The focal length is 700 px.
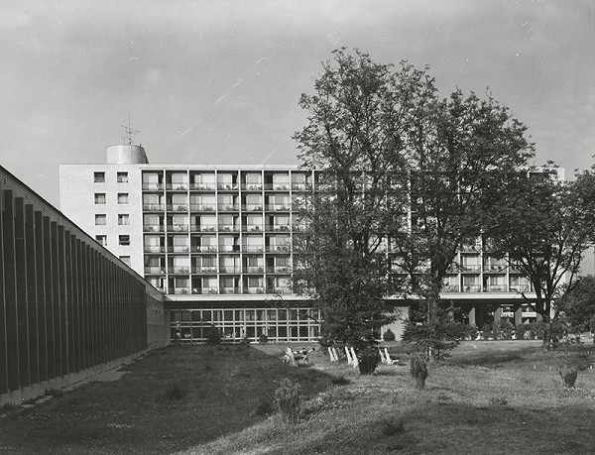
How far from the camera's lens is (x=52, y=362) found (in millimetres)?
26234

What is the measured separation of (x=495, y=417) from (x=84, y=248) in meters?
27.6

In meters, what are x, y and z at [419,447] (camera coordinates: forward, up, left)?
(11.06, -3.49, -1.94)

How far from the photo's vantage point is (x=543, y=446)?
10.6 meters

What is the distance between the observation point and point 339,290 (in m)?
30.6

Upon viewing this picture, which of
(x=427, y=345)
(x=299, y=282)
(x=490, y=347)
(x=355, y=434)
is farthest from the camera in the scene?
(x=490, y=347)

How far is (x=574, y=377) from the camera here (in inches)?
799

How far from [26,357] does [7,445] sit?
30.9 feet

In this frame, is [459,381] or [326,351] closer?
[459,381]

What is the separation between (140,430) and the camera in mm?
16125

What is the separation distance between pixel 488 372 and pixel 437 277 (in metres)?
5.19

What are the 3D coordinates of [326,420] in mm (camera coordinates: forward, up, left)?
(14289, -3963, -600)

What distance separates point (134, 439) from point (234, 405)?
520 centimetres

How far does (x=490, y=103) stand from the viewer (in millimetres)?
37531

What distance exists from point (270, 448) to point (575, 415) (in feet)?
20.0

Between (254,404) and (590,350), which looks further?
(590,350)

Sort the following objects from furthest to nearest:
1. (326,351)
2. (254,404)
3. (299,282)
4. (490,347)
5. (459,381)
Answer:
(490,347), (299,282), (326,351), (459,381), (254,404)

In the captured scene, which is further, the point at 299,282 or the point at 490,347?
the point at 490,347

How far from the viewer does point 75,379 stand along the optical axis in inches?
1204

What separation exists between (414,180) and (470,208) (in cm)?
336

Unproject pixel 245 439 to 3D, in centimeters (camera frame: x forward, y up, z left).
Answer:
(1382, -421, 103)

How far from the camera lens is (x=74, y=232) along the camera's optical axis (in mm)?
34156

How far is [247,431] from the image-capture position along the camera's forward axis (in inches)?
579
